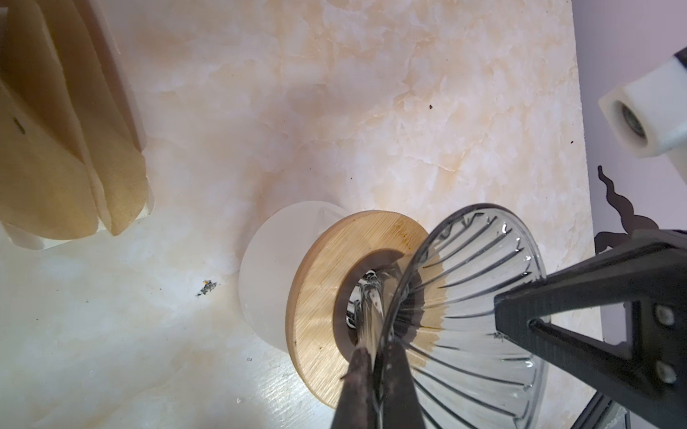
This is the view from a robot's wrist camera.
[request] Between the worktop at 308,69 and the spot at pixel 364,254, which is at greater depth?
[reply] the worktop at 308,69
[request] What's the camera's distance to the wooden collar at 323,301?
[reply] 15 cm
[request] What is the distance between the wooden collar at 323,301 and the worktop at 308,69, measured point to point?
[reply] 17 cm
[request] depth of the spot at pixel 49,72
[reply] 11 cm
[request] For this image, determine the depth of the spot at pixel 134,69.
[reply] 20 cm
